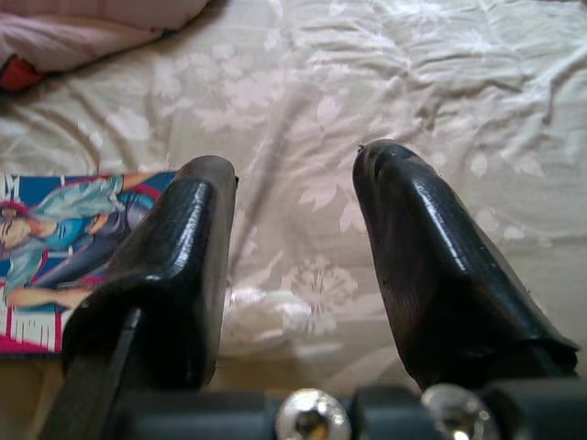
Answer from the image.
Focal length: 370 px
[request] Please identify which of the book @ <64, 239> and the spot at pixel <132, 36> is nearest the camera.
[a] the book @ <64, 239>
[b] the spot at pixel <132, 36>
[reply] a
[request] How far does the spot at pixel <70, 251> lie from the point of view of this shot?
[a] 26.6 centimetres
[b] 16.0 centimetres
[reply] a
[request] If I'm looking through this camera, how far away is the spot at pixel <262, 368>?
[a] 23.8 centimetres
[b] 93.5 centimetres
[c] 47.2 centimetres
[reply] a
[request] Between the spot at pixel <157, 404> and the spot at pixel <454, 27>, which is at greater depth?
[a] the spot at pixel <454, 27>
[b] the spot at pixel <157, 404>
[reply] a
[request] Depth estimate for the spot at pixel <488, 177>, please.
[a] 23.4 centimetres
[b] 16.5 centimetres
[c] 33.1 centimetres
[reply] c
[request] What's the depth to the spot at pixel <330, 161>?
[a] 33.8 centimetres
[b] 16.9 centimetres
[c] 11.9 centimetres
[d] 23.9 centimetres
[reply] a
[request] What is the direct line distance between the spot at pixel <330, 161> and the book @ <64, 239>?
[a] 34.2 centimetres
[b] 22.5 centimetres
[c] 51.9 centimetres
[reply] b
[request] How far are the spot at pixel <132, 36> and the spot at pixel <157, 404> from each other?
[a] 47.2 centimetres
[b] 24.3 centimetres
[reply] a
